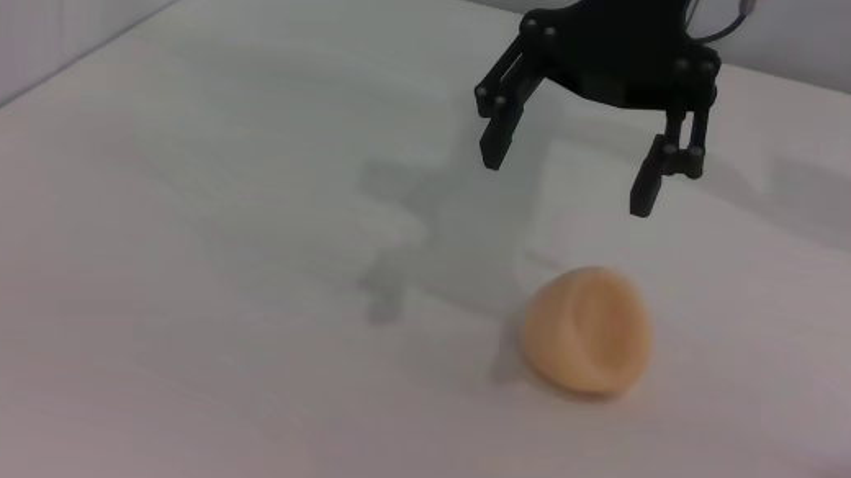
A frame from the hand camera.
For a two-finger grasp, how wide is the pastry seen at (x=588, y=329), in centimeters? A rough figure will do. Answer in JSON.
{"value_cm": 6}
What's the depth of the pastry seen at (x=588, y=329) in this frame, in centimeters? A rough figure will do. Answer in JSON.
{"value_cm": 45}
